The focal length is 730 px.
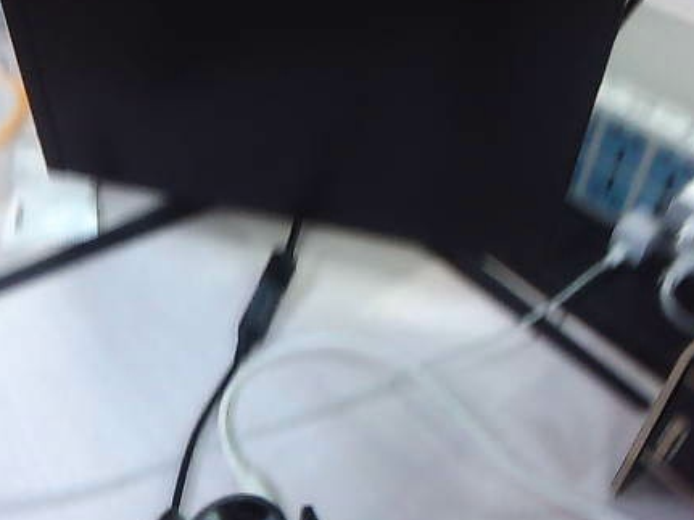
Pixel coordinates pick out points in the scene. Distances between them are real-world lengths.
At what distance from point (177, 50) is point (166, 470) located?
0.25 meters

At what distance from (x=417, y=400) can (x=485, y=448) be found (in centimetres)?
5.0

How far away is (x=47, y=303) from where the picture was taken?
0.51m

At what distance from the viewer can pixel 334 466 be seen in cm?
42.9

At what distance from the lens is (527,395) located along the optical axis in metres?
0.48

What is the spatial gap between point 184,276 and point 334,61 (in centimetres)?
20.4

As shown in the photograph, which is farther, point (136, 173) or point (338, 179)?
point (136, 173)

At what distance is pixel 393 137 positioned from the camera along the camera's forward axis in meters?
0.45

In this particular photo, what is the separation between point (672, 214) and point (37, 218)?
0.47 meters

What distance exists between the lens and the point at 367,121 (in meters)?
0.45

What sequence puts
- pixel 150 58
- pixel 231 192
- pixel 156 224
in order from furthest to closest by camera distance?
pixel 156 224, pixel 231 192, pixel 150 58

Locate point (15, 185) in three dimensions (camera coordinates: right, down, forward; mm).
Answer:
(-274, -61, 594)

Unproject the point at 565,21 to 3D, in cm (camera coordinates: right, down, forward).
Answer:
(11.0, -12.1, 37.2)

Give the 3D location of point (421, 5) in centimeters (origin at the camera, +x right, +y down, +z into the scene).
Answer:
(3.9, -13.5, 38.6)

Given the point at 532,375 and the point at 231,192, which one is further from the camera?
the point at 231,192

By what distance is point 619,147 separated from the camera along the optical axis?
571 mm

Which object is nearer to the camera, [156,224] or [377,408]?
[377,408]

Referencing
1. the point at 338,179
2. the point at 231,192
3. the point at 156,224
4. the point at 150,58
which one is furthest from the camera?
the point at 156,224

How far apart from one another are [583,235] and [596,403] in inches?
6.29

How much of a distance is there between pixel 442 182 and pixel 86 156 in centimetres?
26.4

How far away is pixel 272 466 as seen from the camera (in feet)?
1.40

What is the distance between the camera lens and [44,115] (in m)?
0.51

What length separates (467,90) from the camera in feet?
1.36
